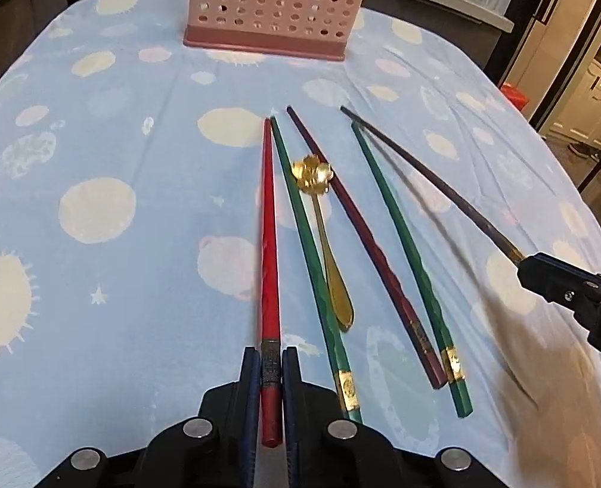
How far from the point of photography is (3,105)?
0.230 metres

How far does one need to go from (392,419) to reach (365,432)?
0.103 m

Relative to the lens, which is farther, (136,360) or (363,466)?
(136,360)

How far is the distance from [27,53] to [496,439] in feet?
1.788

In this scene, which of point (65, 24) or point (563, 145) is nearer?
point (65, 24)

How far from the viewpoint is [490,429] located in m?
0.167

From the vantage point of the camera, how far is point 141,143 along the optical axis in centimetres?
23.2

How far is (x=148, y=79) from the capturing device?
0.927 feet

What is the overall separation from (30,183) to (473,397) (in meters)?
0.302

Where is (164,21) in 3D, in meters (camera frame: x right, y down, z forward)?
(-0.162, -0.281, 0.373)

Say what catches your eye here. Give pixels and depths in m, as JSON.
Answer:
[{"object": "blue planet-print cloth", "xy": [79, 126], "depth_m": 0.231}, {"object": "gold spoon", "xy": [325, 245], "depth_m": 0.216}, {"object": "dark red chopstick", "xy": [376, 255], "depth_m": 0.217}, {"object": "pink slotted holder", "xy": [275, 3], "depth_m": 0.320}]

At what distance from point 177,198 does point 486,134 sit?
1.134 feet

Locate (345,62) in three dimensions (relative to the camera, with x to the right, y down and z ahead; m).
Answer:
(0.055, -0.212, 0.389)

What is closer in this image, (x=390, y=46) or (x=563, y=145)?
(x=390, y=46)

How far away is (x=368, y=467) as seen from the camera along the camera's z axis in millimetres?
61

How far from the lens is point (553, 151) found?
7.835ft

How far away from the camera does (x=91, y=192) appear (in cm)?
19.7

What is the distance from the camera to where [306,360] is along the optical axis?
0.556 ft
